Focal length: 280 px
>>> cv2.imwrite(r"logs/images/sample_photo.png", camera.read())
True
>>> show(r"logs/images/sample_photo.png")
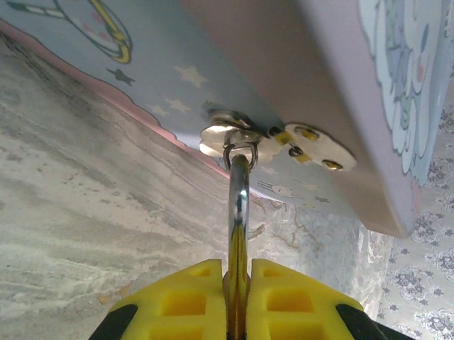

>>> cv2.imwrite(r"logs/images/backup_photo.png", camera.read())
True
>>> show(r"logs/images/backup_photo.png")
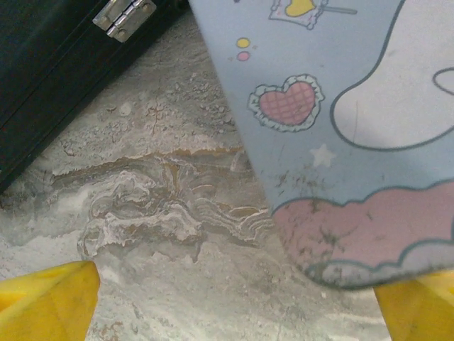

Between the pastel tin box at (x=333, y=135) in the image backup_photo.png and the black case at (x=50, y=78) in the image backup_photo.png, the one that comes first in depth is the pastel tin box.
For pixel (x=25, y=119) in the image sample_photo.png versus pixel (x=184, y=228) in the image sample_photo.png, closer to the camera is pixel (x=25, y=119) in the image sample_photo.png.
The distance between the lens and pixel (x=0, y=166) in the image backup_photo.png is 20.6 centimetres.
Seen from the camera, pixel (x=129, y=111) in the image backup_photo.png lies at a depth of 19.8 centimetres.
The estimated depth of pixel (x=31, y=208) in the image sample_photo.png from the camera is 7.5 centimetres.
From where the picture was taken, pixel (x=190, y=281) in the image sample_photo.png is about 7.3 centimetres away.
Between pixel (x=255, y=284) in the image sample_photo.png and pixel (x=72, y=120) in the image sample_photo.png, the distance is 6.9 centimetres.
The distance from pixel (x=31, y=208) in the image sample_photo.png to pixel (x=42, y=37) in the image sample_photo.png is 4.4 centimetres.
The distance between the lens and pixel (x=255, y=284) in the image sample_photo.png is 7.1 centimetres.
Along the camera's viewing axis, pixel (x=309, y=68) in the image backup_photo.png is 7.4 centimetres out.
